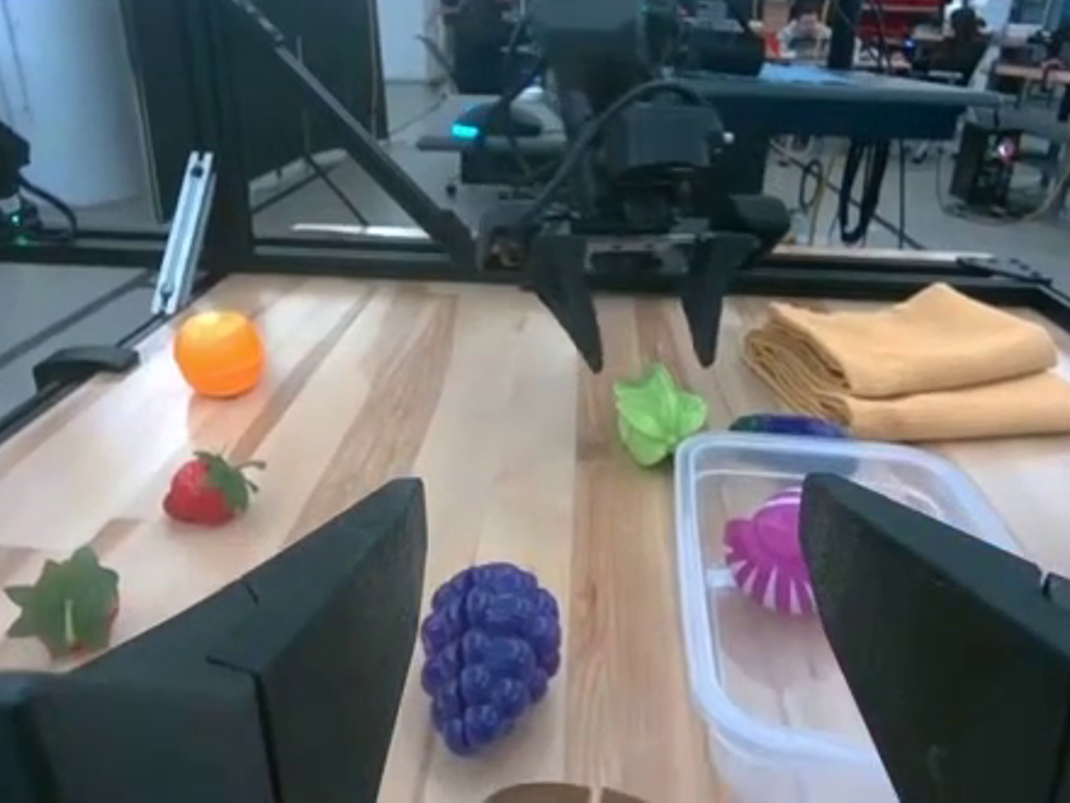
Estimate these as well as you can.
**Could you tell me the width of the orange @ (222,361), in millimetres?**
Around 52 mm across.

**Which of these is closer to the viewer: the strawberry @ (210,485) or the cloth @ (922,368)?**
The strawberry is the nearer one.

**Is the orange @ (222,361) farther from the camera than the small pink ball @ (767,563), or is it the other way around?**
Farther: the orange

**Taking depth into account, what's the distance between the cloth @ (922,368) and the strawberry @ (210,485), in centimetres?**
The distance is about 41.4 cm.

